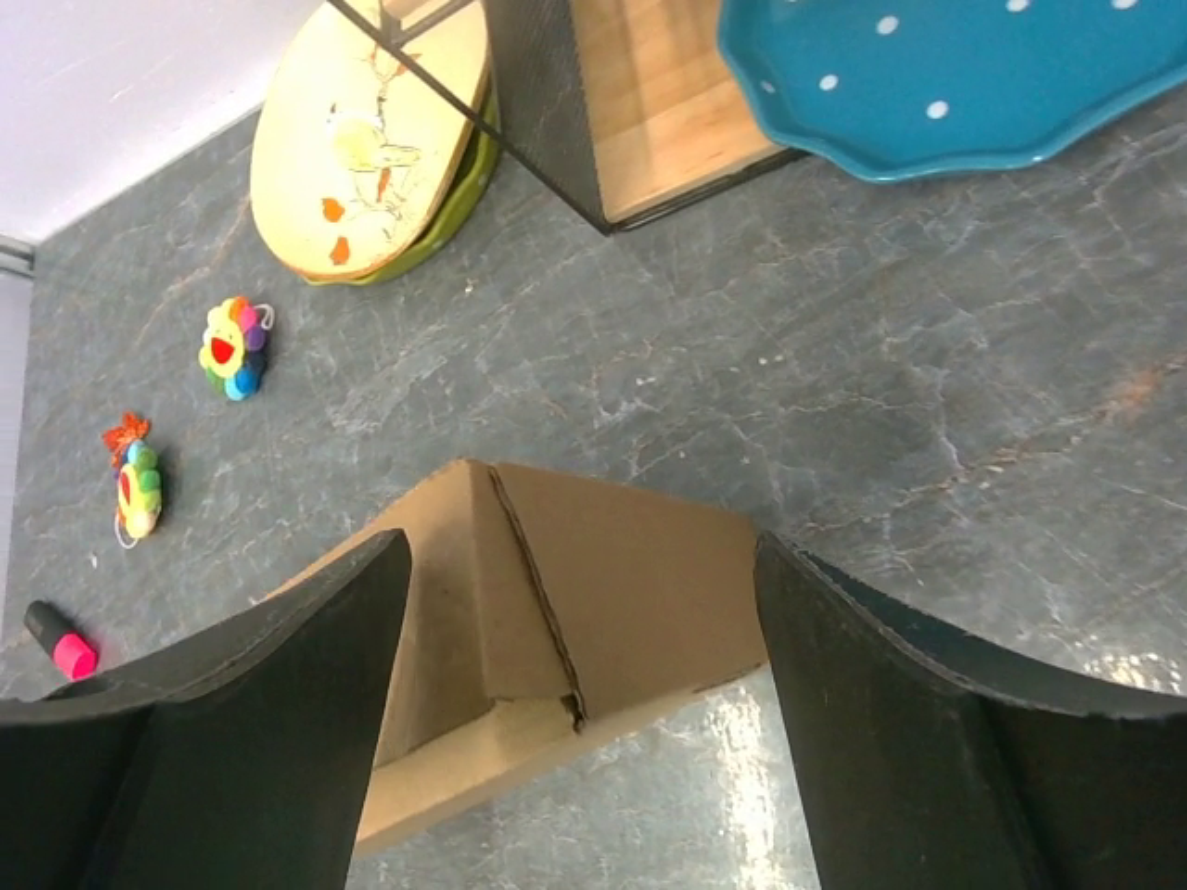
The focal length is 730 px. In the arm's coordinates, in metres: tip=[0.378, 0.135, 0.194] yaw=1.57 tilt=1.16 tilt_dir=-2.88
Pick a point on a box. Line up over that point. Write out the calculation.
Box: at (579, 607)
Going straight down, the gripper lands at: (805, 577)
Gap right in the image ≈ -0.007 m
Gap up in the image ≈ -0.012 m
Image right, in the arm's axes = (cos(yaw), sin(yaw)) = (cos(1.57), sin(1.57)) = (0.001, 1.000)
Image up, in the arm's axes = (-sin(yaw), cos(yaw)) = (-1.000, 0.001)
Move = gap right × image right + gap up × image up = -0.007 × (0.001, 1.000) + (-0.012) × (-1.000, 0.001) = (0.012, -0.007) m
Target = tip + move = (0.378, 0.135) + (0.012, -0.007) = (0.390, 0.128) m
Length of the move = √(0.012² + (-0.007)²) = 0.014 m
Lined up before moving (within 0.02 m)? 0.014 < 0.02, so yes
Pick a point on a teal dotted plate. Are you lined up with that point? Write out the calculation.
Teal dotted plate: at (893, 88)
Going straight down, the gripper lands at: (805, 577)
Gap right in the image ≈ 0.057 m
Gap up in the image ≈ 0.188 m
Image right, in the arm's axes = (cos(yaw), sin(yaw)) = (cos(1.57), sin(1.57)) = (0.001, 1.000)
Image up, in the arm's axes = (-sin(yaw), cos(yaw)) = (-1.000, 0.001)
Move = gap right × image right + gap up × image up = 0.057 × (0.001, 1.000) + 0.188 × (-1.000, 0.001) = (-0.188, 0.057) m
Target = tip + move = (0.378, 0.135) + (-0.188, 0.057) = (0.190, 0.192) m
Length of the move = √((-0.188)² + 0.057²) = 0.196 m
Lined up (within 0.02 m)? 0.196 ≥ 0.02, so no
